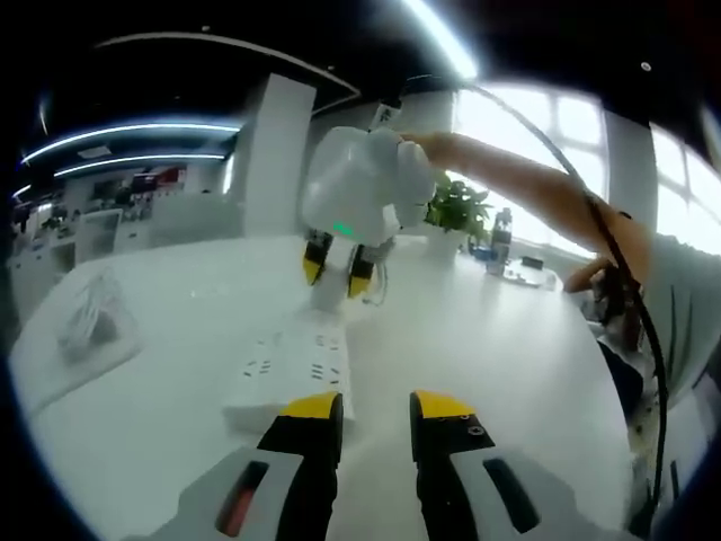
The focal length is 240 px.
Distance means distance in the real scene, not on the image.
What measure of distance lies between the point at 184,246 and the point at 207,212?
1.429 feet

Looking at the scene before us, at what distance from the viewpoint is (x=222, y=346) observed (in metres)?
0.206

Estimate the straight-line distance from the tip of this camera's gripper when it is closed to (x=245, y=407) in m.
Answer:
0.085

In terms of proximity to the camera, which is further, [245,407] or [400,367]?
[400,367]

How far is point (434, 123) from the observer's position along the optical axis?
1.978 m

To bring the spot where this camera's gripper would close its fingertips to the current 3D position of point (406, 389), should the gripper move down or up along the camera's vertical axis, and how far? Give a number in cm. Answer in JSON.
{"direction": "down", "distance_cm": 4.4}

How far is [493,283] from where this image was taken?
610mm

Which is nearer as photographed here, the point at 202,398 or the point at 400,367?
the point at 202,398

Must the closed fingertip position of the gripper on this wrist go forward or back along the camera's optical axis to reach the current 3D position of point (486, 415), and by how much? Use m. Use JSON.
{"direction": "forward", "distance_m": 0.047}

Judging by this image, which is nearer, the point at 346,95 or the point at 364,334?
the point at 364,334

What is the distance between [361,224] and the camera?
0.154 metres

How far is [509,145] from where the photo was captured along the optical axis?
1.593 m

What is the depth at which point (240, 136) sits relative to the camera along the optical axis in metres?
2.032

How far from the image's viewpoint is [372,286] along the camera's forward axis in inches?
17.26

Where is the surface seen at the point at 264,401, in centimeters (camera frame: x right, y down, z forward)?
(-7.0, 7.7, 13.2)

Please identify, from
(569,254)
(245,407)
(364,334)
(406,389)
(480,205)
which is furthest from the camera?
(569,254)

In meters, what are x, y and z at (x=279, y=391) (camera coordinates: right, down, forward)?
(-0.062, 0.073, 0.144)

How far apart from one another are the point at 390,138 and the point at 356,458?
0.203 m

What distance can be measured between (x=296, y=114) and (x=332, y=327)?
2813 millimetres

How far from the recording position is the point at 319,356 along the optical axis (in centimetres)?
19.4

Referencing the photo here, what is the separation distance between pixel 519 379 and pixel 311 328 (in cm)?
24.2

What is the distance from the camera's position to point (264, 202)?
7.534 feet

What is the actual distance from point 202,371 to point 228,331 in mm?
71

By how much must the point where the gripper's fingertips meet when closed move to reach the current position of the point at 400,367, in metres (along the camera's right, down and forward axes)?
(0.033, 0.034, 0.106)

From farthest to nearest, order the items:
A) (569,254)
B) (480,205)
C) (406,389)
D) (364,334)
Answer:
(569,254) > (480,205) > (364,334) > (406,389)

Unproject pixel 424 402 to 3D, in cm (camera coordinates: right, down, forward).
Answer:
(2.4, 5.2, 9.5)

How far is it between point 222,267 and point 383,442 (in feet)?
1.437
